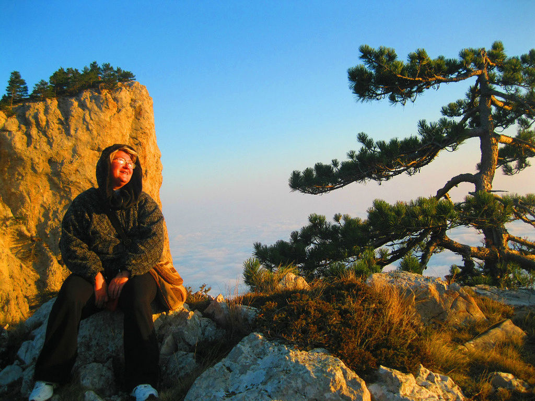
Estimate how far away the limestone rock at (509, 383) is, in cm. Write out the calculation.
Endpoints: (490, 381), (528, 385)
True size ≈ 33.7 cm
Size in the image = sqrt((528 - 490)^2 + (385 - 381)^2) = 38 px
Focal length ≈ 360 px
Depth = focal length * true size / size in the image = 360 * 33.7 / 38 = 319.3 cm
